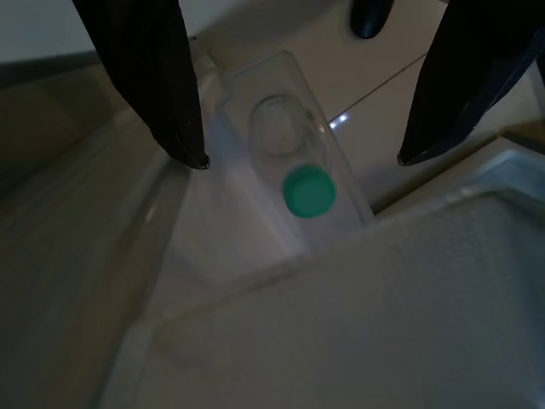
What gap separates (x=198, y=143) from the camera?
0.334 feet

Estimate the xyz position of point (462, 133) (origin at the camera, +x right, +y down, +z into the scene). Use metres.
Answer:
(0.047, -0.019, 0.084)

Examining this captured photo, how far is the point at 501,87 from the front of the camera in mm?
71

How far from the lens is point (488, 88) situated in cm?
7.1

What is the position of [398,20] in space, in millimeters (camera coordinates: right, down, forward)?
(244, -366, 646)

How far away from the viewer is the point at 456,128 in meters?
0.082

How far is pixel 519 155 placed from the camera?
0.714 metres

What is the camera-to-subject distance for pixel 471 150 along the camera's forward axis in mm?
791

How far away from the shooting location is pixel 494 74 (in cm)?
6.9

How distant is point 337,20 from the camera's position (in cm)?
63.3

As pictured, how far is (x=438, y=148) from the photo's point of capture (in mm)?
93
